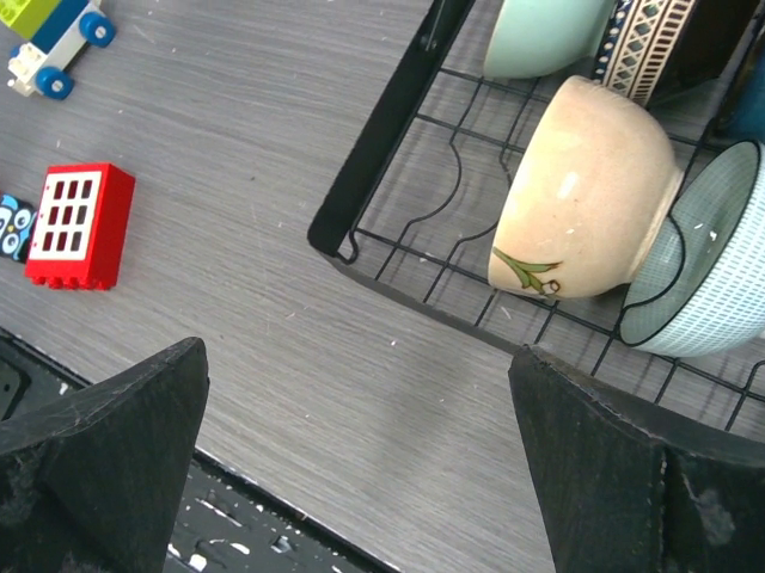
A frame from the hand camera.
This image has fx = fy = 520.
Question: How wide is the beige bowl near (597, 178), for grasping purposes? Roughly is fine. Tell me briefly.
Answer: About 7 cm across.

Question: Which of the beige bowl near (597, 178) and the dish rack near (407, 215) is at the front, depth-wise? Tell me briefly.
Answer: The beige bowl is in front.

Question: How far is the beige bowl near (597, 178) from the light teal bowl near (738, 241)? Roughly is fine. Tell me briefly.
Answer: Roughly 6 cm in a straight line.

